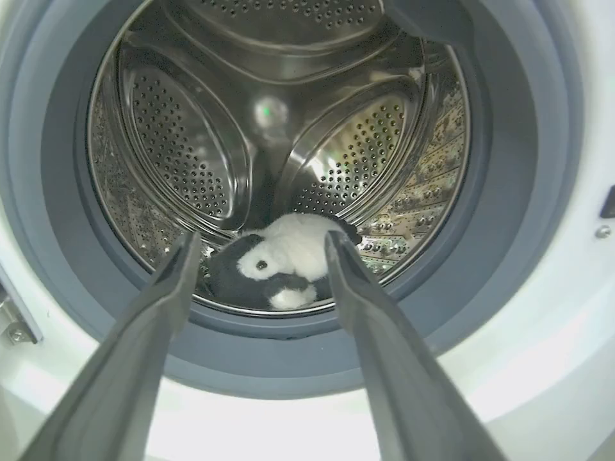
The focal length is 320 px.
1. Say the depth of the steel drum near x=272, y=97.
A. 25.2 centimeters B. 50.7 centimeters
B.
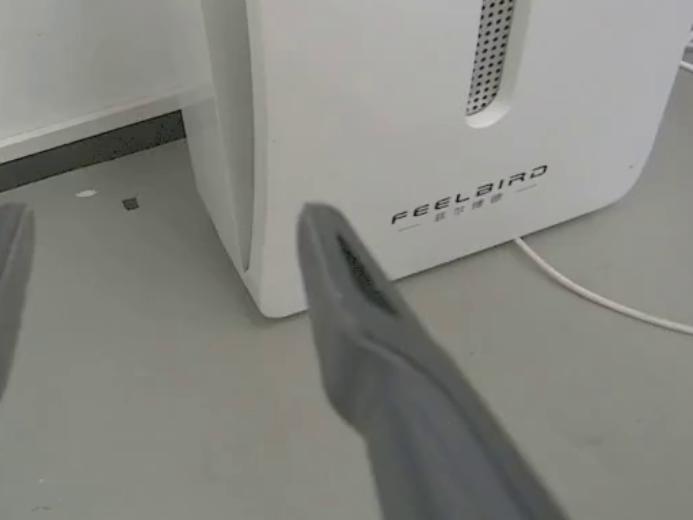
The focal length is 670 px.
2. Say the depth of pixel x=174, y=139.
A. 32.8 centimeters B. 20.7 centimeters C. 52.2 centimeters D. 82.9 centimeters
D.
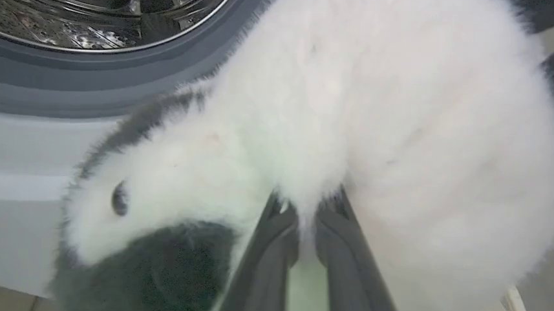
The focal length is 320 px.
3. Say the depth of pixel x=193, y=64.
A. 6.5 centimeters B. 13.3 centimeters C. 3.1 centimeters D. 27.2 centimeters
D.
